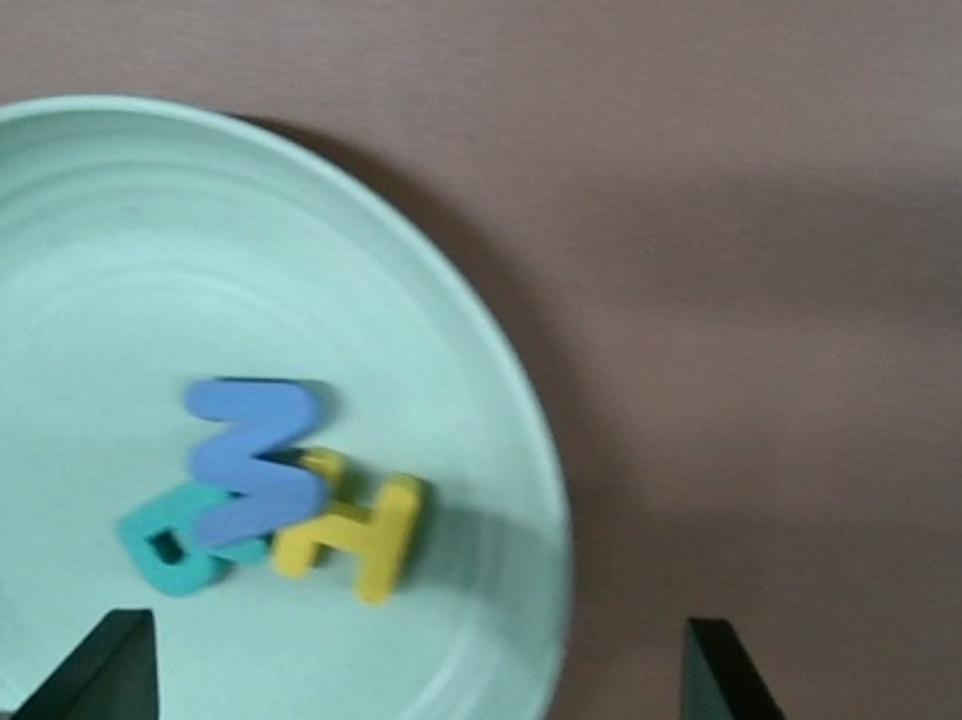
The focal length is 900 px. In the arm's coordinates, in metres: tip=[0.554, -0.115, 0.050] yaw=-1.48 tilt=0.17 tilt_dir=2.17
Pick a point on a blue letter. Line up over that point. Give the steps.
Blue letter: pixel (252, 441)
Spot straight below the gripper: (464, 550)
Offset right in the image ≈ -0.047 m
Offset up in the image ≈ 0.028 m
Image right, in the arm's axes = (cos(yaw), sin(yaw)) = (cos(-1.48), sin(-1.48)) = (0.091, -0.996)
Image up, in the arm's axes = (-sin(yaw), cos(yaw)) = (0.996, 0.091)
Move = offset right × image right + offset up × image up = -0.047 × (0.091, -0.996) + 0.028 × (0.996, 0.091) = (0.024, 0.049) m
Target = tip + move = (0.554, -0.115) + (0.024, 0.049) = (0.578, -0.066) m
Distance to move = √(0.024² + 0.049²) = 0.055 m
Already lined up (within 0.02 m)? 0.055 ≥ 0.02, so no
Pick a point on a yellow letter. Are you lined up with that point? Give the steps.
Yellow letter: pixel (354, 534)
Spot straight below the gripper: (464, 550)
Offset right in the image ≈ -0.025 m
Offset up in the image ≈ 0.005 m
Image right, in the arm's axes = (cos(yaw), sin(yaw)) = (cos(-1.48), sin(-1.48)) = (0.091, -0.996)
Image up, in the arm's axes = (-sin(yaw), cos(yaw)) = (0.996, 0.091)
Move = offset right × image right + offset up × image up = -0.025 × (0.091, -0.996) + 0.005 × (0.996, 0.091) = (0.003, 0.025) m
Target = tip + move = (0.554, -0.115) + (0.003, 0.025) = (0.557, -0.090) m
Distance to move = √(0.003² + 0.025²) = 0.025 m
Lined up (within 0.02 m)? 0.025 ≥ 0.02, so no
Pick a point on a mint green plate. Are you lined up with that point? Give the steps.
Mint green plate: pixel (10, 315)
Spot straight below the gripper: (464, 550)
Offset right in the image ≈ -0.113 m
Offset up in the image ≈ 0.056 m
Image right, in the arm's axes = (cos(yaw), sin(yaw)) = (cos(-1.48), sin(-1.48)) = (0.091, -0.996)
Image up, in the arm's axes = (-sin(yaw), cos(yaw)) = (0.996, 0.091)
Move = offset right × image right + offset up × image up = -0.113 × (0.091, -0.996) + 0.056 × (0.996, 0.091) = (0.045, 0.118) m
Target = tip + move = (0.554, -0.115) + (0.045, 0.118) = (0.599, 0.003) m
Distance to move = √(0.045² + 0.118²) = 0.126 m
Lined up (within 0.02 m)? 0.126 ≥ 0.02, so no
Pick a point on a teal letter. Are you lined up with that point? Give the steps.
Teal letter: pixel (171, 543)
Spot straight below the gripper: (464, 550)
Offset right in the image ≈ -0.073 m
Offset up in the image ≈ -0.001 m
Image right, in the arm's axes = (cos(yaw), sin(yaw)) = (cos(-1.48), sin(-1.48)) = (0.091, -0.996)
Image up, in the arm's axes = (-sin(yaw), cos(yaw)) = (0.996, 0.091)
Move = offset right × image right + offset up × image up = -0.073 × (0.091, -0.996) + (-0.001) × (0.996, 0.091) = (-0.008, 0.073) m
Target = tip + move = (0.554, -0.115) + (-0.008, 0.073) = (0.546, -0.042) m
Distance to move = √((-0.008)² + 0.073²) = 0.073 m
Lined up (within 0.02 m)? 0.073 ≥ 0.02, so no
